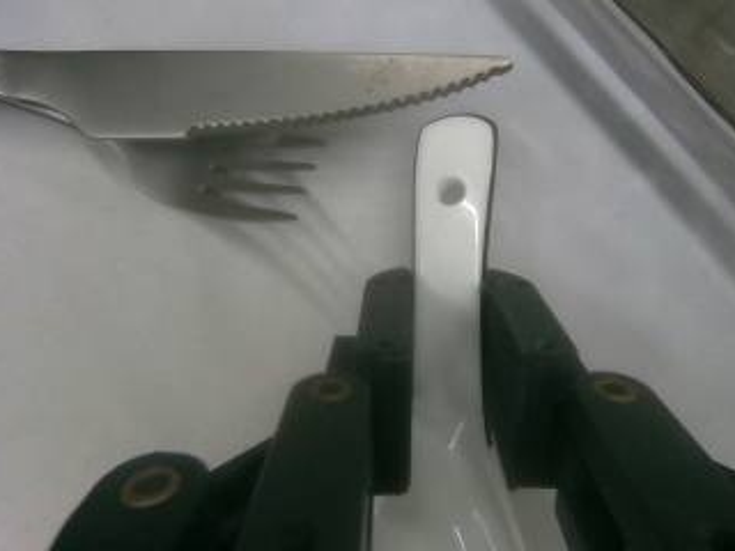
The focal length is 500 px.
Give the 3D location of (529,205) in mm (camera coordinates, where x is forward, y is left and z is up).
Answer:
(117, -39, 17)

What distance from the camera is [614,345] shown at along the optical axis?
4.31 inches

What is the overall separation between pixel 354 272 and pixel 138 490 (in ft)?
0.23

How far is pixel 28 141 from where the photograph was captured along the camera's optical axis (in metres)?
0.14

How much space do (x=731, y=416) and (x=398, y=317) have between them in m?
0.08

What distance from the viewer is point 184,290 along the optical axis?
4.91 inches

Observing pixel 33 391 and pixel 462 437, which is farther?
pixel 33 391

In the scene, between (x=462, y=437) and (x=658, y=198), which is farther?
(x=658, y=198)

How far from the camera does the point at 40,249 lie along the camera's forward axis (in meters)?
0.13

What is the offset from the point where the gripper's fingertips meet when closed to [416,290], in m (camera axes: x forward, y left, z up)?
(-0.023, 0.008, 0.004)

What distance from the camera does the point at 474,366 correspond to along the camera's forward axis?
0.09 metres

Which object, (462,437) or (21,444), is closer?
(462,437)

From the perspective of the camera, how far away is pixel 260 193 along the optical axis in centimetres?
12.6

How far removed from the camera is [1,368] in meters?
0.13

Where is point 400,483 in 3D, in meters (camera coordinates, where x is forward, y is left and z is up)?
(0.072, -0.005, -0.030)

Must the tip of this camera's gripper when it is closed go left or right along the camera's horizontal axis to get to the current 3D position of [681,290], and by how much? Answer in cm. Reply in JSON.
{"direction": "right", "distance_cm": 5.5}

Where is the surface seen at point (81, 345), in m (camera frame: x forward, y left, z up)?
(0.126, 0.069, -0.017)

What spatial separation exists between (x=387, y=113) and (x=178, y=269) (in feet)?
0.21

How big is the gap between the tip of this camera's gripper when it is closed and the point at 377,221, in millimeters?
26

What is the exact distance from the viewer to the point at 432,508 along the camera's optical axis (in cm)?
8.7

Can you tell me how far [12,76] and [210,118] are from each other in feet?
0.17

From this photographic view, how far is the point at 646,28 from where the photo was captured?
0.12m

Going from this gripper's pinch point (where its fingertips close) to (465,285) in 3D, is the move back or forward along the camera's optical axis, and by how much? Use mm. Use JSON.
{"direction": "back", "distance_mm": 25}

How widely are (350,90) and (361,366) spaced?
2.51 inches
